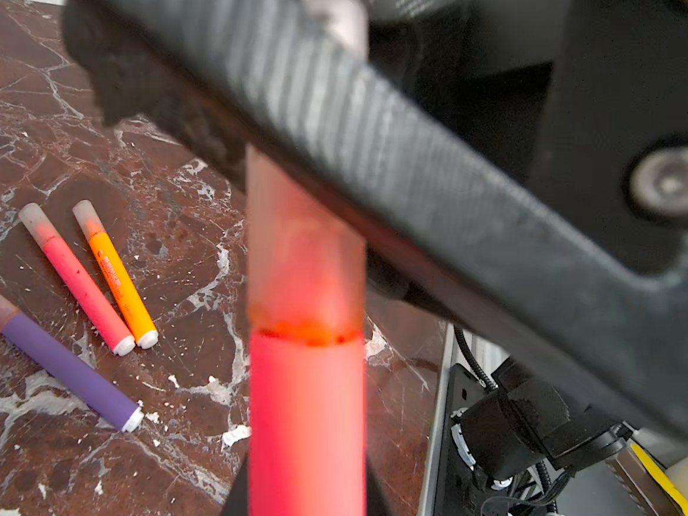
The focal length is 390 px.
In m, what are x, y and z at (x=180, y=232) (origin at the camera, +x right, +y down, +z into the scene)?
(-0.162, -0.024, 0.377)

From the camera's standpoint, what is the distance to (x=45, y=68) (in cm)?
40.7

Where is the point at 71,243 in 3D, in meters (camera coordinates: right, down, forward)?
(-0.217, -0.011, 0.296)

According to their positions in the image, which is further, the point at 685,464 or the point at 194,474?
the point at 685,464

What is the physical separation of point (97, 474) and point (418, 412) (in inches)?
11.62

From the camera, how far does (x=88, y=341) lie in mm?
260

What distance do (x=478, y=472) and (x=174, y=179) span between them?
1.381 ft

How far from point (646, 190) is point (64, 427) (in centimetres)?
28.1

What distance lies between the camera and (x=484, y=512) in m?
0.078

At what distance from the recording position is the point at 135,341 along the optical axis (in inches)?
10.79

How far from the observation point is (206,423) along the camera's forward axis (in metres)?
0.279

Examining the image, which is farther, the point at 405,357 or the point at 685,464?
the point at 685,464

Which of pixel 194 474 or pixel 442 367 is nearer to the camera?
pixel 194 474

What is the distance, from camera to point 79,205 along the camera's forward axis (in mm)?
310

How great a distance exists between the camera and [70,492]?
208 mm

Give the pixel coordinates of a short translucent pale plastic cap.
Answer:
(305, 259)

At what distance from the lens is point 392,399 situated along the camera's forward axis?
411 millimetres

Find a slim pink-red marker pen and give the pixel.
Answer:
(305, 448)

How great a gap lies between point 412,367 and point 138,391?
0.296 metres
